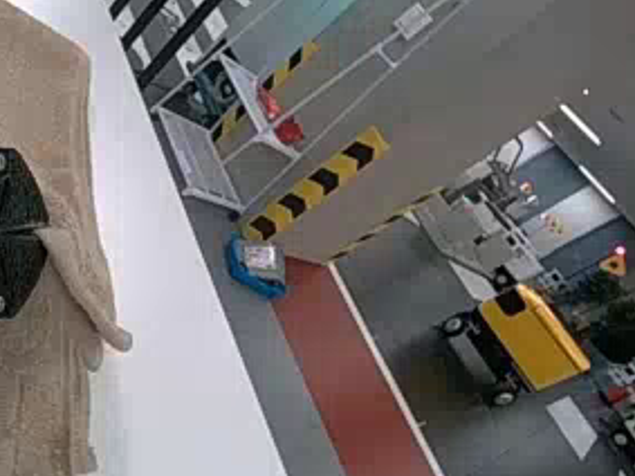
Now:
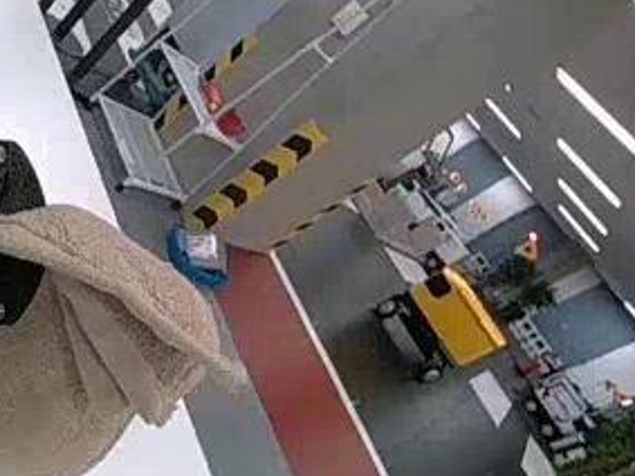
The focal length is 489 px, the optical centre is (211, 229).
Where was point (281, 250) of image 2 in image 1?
[340, 262]
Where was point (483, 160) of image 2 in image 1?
[557, 170]
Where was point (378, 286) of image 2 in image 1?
[443, 303]
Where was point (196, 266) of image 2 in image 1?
[254, 276]
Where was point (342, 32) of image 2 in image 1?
[405, 36]
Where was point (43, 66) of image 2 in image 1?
[114, 65]
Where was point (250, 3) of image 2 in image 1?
[308, 11]
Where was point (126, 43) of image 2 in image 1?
[184, 57]
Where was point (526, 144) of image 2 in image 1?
[607, 151]
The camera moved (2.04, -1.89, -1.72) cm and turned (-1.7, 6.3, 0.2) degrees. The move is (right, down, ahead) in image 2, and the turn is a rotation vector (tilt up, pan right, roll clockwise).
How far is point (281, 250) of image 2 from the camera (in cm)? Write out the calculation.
In image 1: (340, 262)
Lens distortion: small
With the camera's turn undone = (340, 262) rotated by (1.7, -6.3, -0.2) degrees = (284, 247)
Disparity in x = 284 - 281 = 3 px, too small to triangulate
Depth ~ 332.6 cm
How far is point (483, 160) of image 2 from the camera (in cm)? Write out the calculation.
In image 1: (557, 170)
Lens distortion: small
With the camera's turn undone = (557, 170) rotated by (1.7, -6.3, -0.2) degrees = (483, 159)
Disparity in y = 159 - 160 = -1 px, too small to triangulate
Depth ~ 960.6 cm
